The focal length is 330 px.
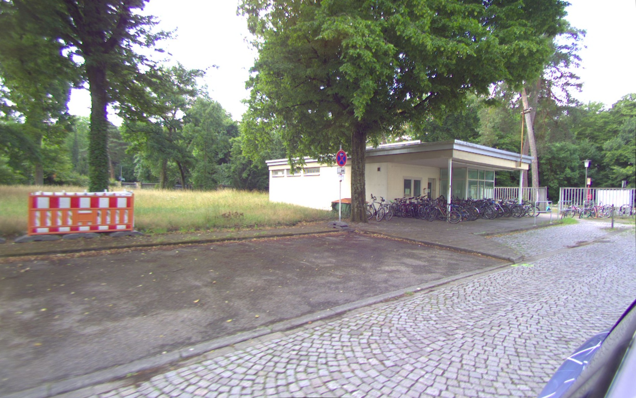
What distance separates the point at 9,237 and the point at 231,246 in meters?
4.99

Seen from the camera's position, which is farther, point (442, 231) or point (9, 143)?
point (9, 143)

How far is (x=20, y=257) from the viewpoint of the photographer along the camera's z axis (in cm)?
635

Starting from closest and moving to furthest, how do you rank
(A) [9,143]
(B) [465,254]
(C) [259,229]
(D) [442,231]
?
(B) [465,254], (C) [259,229], (D) [442,231], (A) [9,143]

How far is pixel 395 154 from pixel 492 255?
34.3 feet

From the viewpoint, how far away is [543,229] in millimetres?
15073

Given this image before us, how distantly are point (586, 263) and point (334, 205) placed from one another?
34.0ft

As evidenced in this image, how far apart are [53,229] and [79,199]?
85cm

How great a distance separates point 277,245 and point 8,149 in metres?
27.4

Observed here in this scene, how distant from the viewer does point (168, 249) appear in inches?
299

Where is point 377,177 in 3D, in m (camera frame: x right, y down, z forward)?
(3.78, -1.00, 19.38)

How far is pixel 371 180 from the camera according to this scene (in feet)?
64.9

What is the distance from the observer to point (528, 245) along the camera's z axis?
10683mm

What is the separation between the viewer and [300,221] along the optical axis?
13478 mm

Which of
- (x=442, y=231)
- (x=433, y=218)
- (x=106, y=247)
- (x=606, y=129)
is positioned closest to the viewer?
(x=106, y=247)

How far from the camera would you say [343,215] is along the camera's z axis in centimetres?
1563

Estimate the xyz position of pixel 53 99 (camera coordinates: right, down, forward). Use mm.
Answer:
(-8700, -3086, 10975)

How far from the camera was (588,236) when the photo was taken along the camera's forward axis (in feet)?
44.7

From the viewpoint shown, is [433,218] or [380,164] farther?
[380,164]

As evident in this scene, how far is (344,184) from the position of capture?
21644 mm

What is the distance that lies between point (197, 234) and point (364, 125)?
7798 mm

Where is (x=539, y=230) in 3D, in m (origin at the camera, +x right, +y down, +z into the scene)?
(10.06, 1.51, 14.64)

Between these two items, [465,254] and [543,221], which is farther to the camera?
[543,221]
